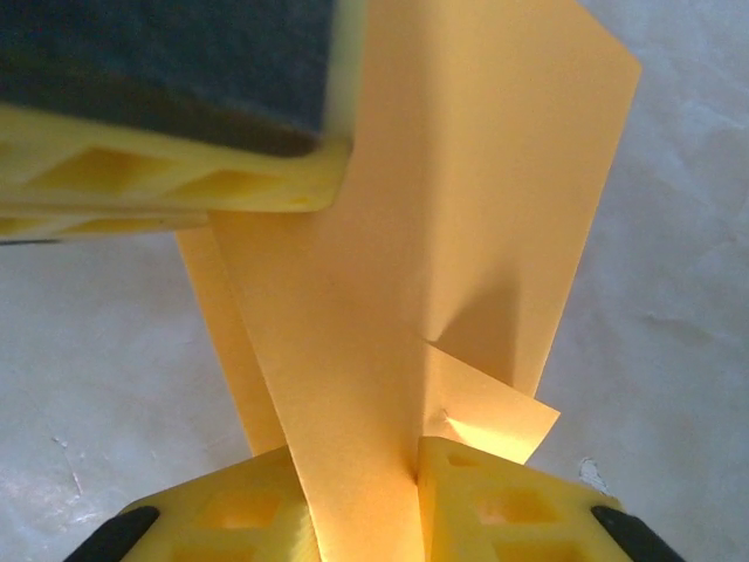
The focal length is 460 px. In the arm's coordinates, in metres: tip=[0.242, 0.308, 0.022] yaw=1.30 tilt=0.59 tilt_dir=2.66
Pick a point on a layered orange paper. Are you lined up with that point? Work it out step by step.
Layered orange paper: pixel (380, 321)
Going straight down, the gripper lands at: (377, 460)
Error right in the image: about 0.000 m
Error up in the image: about 0.028 m
Image right, in the arm's axes = (cos(yaw), sin(yaw)) = (cos(1.30), sin(1.30)) = (0.267, 0.964)
Image up, in the arm's axes = (-sin(yaw), cos(yaw)) = (-0.964, 0.267)
Move = error right * image right + error up * image up = 0.000 * (0.267, 0.964) + 0.028 * (-0.964, 0.267) = (-0.027, 0.007) m
Target = tip + move = (0.242, 0.308) + (-0.027, 0.007) = (0.215, 0.315) m
Length of the move = sqrt((-0.027)^2 + 0.007^2) = 0.028 m
Lined up (within 0.02 m)? 0.028 >= 0.02, so no
